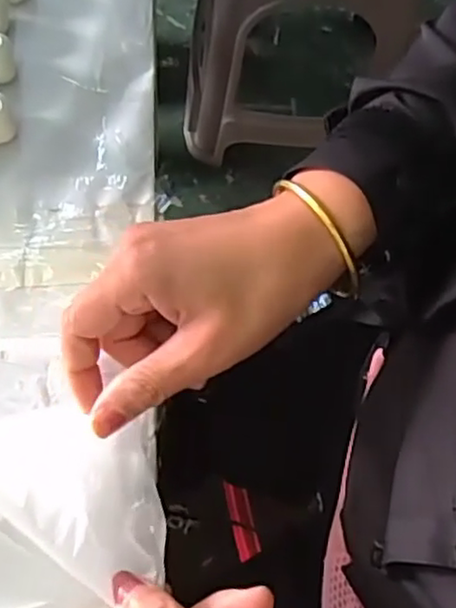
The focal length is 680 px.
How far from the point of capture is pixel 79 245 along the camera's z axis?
1.265 ft

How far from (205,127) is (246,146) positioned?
0.271ft

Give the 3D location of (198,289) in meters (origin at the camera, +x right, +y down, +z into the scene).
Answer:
(-0.013, -0.007, 0.289)

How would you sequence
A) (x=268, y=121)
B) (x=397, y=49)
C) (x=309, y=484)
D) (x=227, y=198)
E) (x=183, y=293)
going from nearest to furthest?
(x=183, y=293) → (x=309, y=484) → (x=397, y=49) → (x=268, y=121) → (x=227, y=198)

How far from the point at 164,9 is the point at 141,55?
1.05m

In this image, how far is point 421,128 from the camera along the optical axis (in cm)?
31.2

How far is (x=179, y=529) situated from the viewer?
3.420 feet

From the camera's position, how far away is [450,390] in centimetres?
30.7

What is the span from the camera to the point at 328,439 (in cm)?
56.2

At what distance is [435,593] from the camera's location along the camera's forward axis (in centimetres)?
30.8

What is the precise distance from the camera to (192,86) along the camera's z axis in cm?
116.7

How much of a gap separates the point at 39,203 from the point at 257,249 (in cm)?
16.2

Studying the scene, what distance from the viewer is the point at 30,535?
0.30 meters

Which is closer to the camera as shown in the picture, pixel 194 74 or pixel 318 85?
pixel 194 74

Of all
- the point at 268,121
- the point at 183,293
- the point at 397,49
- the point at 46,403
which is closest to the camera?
the point at 183,293

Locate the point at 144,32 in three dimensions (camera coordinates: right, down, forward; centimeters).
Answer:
(-5.5, -17.9, 43.7)

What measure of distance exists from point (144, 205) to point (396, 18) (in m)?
0.69

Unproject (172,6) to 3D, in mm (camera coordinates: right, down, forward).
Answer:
(-114, -612, 1368)

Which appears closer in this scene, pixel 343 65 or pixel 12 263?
pixel 12 263

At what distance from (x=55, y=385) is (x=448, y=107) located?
236mm

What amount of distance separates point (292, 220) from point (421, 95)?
0.275ft

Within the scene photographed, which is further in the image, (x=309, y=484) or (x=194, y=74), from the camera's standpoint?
(x=194, y=74)

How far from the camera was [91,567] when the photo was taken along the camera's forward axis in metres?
0.29
